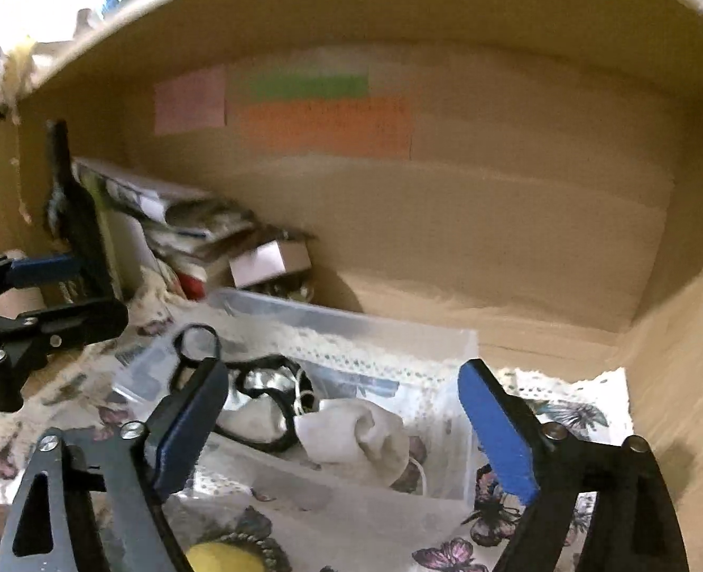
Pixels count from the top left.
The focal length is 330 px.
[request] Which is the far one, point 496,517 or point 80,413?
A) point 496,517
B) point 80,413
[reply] B) point 80,413
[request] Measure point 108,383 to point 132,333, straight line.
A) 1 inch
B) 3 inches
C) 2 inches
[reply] B) 3 inches
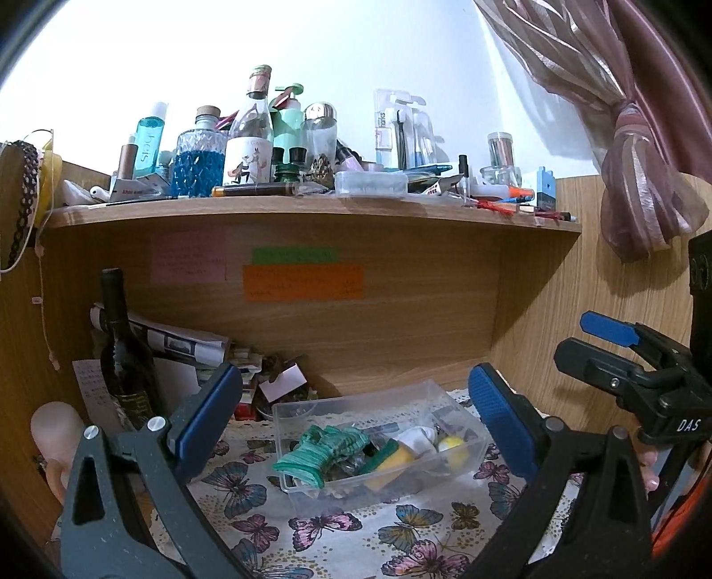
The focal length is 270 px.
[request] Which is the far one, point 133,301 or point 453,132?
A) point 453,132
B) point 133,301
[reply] A) point 453,132
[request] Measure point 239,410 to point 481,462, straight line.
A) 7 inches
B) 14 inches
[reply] B) 14 inches
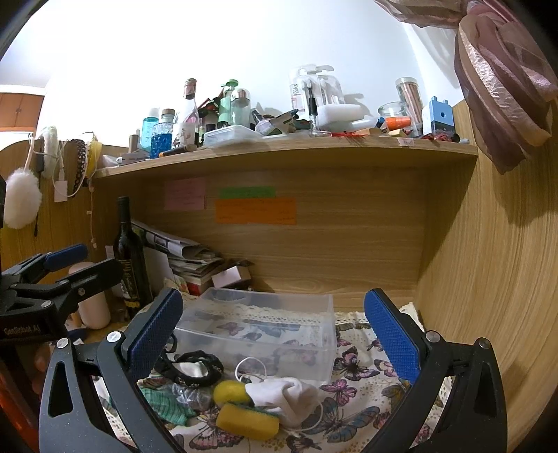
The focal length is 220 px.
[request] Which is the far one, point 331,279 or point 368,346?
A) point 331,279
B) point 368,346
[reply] A) point 331,279
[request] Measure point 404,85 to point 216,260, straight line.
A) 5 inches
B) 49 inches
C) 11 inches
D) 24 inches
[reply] D) 24 inches
